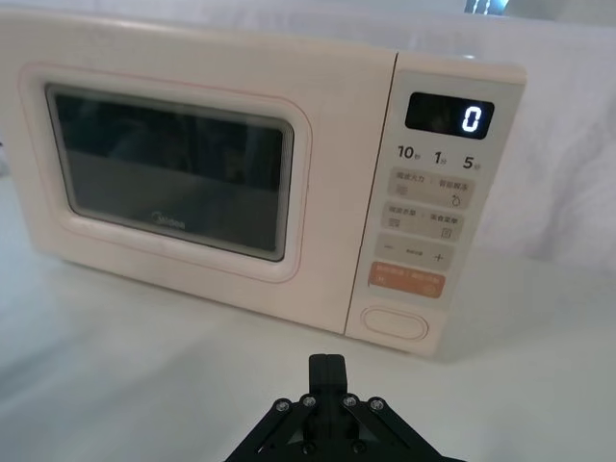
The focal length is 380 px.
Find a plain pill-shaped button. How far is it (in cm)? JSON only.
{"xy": [395, 324], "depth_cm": 32.8}
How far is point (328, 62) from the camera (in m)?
0.25
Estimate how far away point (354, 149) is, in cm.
27.2
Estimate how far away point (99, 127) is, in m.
0.32
